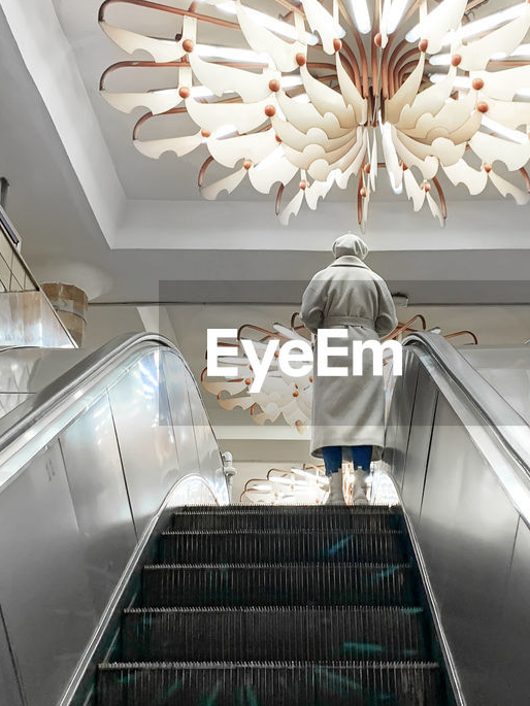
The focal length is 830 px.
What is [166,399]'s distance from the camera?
4911 mm

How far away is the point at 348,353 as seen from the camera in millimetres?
5487

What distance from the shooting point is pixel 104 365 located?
3.25 meters

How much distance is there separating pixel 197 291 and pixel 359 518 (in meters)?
5.18

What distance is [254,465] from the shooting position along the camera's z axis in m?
17.1

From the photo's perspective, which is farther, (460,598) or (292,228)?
(292,228)

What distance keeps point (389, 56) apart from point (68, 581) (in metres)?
3.55

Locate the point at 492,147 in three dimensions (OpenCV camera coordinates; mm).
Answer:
(1247, -1124, 4496)

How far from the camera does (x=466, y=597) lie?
2.38m

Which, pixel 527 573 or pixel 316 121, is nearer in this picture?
pixel 527 573

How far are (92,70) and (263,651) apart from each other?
5.00m

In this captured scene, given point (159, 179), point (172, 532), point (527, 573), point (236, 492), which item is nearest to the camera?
point (527, 573)

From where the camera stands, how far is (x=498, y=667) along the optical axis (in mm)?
1948

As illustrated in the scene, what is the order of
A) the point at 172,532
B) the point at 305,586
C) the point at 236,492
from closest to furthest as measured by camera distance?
the point at 305,586
the point at 172,532
the point at 236,492

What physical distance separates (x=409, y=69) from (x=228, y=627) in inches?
138

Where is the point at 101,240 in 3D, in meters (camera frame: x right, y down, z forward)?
(-1.50, -1.04, 7.78)

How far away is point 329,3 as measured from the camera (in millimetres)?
5495

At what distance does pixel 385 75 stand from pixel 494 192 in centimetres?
363

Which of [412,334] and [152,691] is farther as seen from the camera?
[412,334]

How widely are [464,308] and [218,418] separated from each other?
20.8ft

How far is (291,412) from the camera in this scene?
33.1 ft

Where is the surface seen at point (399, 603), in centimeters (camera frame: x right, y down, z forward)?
(53, 99, 325)

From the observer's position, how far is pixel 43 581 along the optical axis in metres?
2.33
